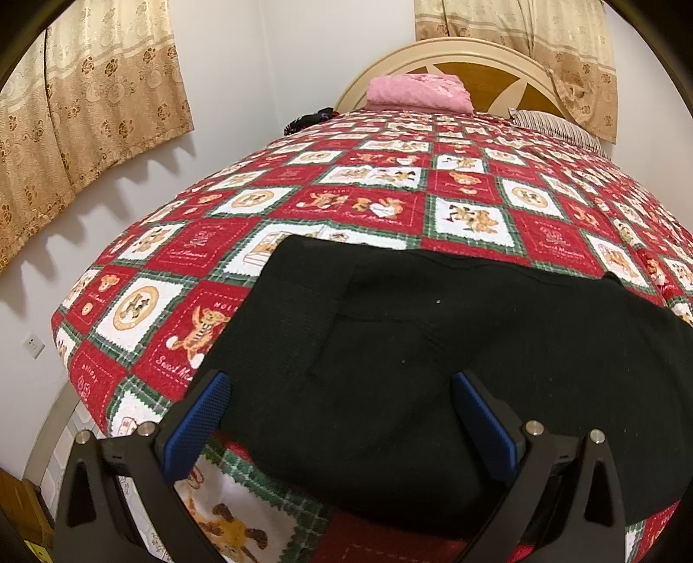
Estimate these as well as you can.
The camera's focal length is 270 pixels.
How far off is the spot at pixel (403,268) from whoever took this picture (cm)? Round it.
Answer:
About 14 centimeters.
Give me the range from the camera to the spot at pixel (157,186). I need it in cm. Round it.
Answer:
Looks like 99 centimeters.
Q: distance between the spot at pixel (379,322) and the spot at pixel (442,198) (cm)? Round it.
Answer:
20 centimeters
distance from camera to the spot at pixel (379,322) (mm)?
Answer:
I'd estimate 124 millimeters.
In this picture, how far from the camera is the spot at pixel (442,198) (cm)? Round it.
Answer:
About 26 centimeters.
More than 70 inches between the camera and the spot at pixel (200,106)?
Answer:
No.
